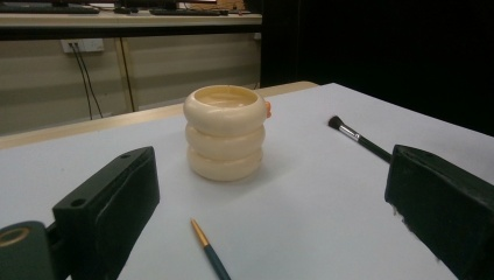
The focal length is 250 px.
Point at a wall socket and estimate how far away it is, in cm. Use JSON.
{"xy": [90, 44], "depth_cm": 122.1}
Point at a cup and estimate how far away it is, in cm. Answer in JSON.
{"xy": [227, 112], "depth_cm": 27.4}
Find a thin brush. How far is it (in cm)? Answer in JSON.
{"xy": [334, 123], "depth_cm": 46.5}
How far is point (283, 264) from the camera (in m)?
0.226
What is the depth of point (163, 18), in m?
1.367
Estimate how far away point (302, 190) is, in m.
0.314
